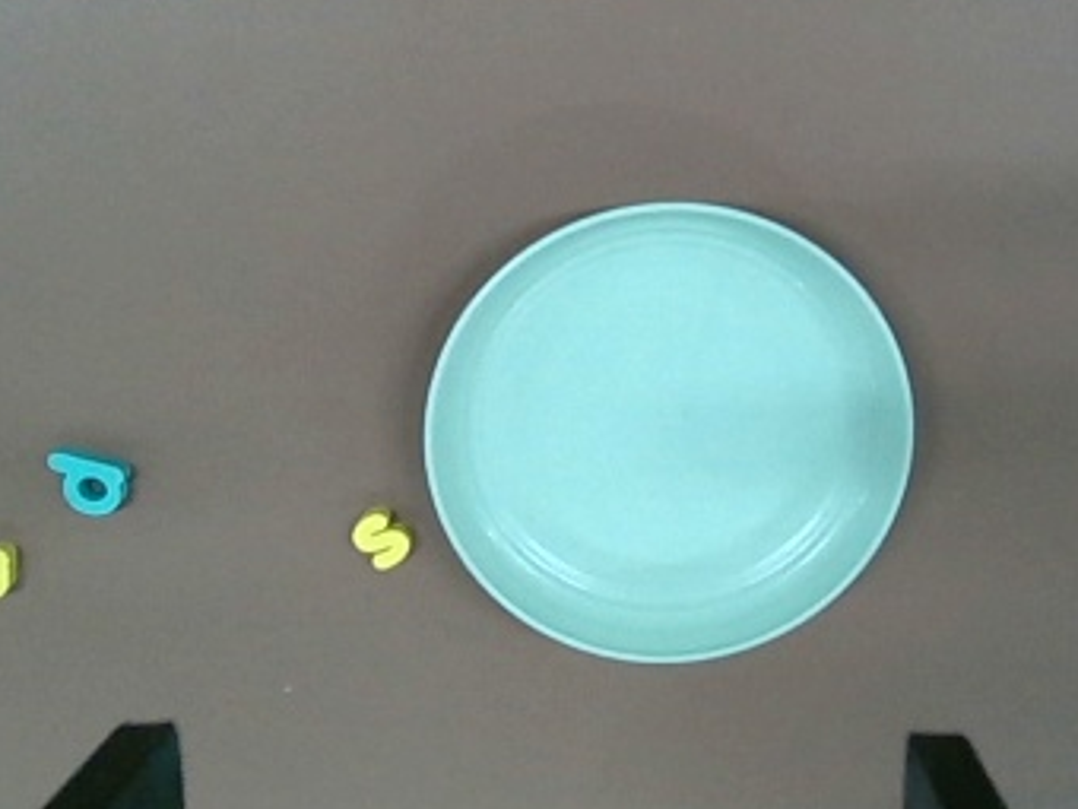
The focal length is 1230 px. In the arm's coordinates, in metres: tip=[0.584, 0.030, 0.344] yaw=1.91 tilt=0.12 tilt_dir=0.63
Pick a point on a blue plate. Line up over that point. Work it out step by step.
Blue plate: pixel (667, 420)
Spot straight below the gripper: (568, 267)
Offset right in the picture ≈ 0.040 m
Offset up in the picture ≈ -0.066 m
Picture right, in the arm's axes = (cos(yaw), sin(yaw)) = (cos(1.91), sin(1.91)) = (-0.333, 0.943)
Picture up, in the arm's axes = (-sin(yaw), cos(yaw)) = (-0.943, -0.333)
Move = offset right · picture right + offset up · picture up = 0.040 · (-0.333, 0.943) + (-0.066) · (-0.943, -0.333) = (0.049, 0.060) m
Goal = tip + move = (0.584, 0.030) + (0.049, 0.060) = (0.633, 0.090) m
Distance to move = √(0.049² + 0.060²) = 0.077 m
Lined up to begin with (within 0.02 m)? 0.077 ≥ 0.02, so no
